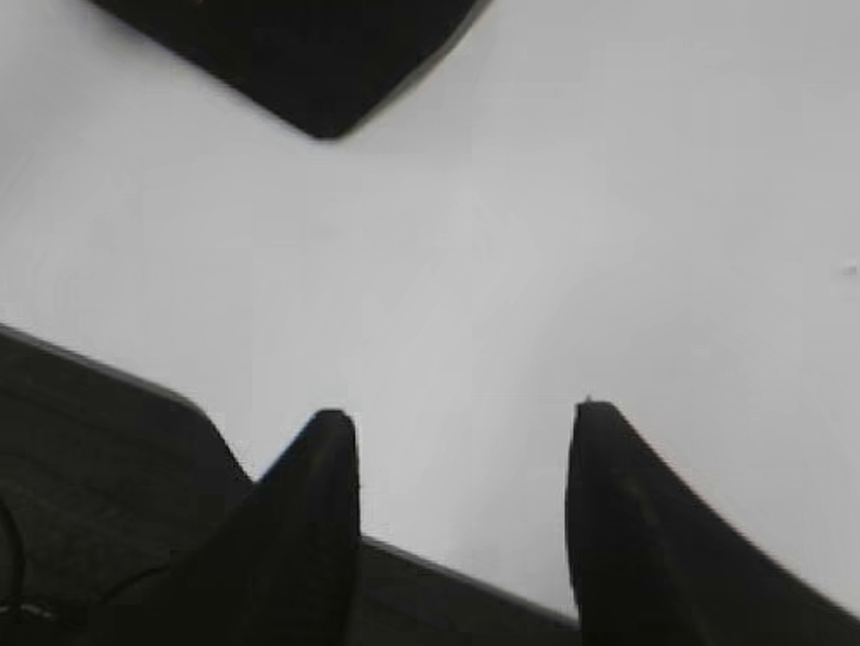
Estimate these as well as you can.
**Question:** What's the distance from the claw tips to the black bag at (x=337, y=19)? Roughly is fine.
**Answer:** Around 284 mm

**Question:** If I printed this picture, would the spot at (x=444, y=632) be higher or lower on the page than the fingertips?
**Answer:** Lower

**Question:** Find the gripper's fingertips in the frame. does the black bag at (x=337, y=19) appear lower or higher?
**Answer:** Higher

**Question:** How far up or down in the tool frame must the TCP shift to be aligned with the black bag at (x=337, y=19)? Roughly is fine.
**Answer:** 32 mm up

